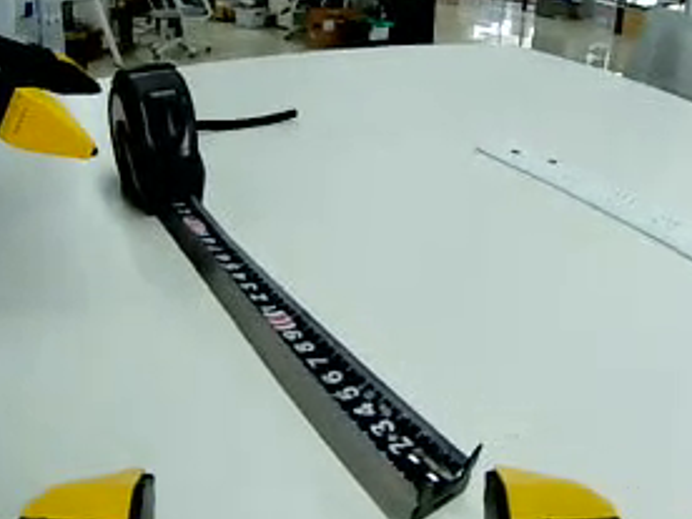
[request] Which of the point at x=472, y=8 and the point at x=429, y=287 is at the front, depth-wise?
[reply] the point at x=429, y=287
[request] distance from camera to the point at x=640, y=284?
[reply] around 27.7 cm
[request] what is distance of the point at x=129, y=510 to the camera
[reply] around 8.5 cm
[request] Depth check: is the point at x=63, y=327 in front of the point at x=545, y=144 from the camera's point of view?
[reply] yes
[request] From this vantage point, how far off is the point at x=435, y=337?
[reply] around 23.5 cm
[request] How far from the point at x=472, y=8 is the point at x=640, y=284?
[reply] around 560.1 cm
